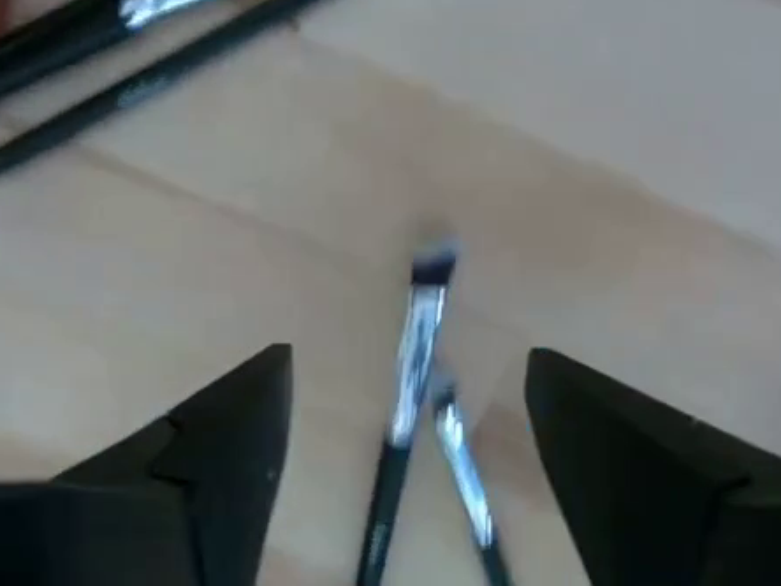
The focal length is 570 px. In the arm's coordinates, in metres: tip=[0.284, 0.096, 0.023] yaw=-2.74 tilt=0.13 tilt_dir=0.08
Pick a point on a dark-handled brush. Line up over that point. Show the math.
Dark-handled brush: pixel (433, 263)
Where the gripper would land: (418, 300)
Offset right in the image ≈ 0.004 m
Offset up in the image ≈ 0.009 m
Image right, in the arm's axes = (cos(yaw), sin(yaw)) = (cos(-2.74), sin(-2.74)) = (-0.920, -0.391)
Image up, in the arm's axes = (-sin(yaw), cos(yaw)) = (0.391, -0.920)
Move = offset right × image right + offset up × image up = 0.004 × (-0.920, -0.391) + 0.009 × (0.391, -0.920) = (0.000, -0.010) m
Goal = tip + move = (0.284, 0.096) + (0.000, -0.010) = (0.284, 0.086) m
Length of the move = √(0.000² + (-0.010)²) = 0.010 m
Lined up to begin with (within 0.02 m)? 0.010 < 0.02, so yes
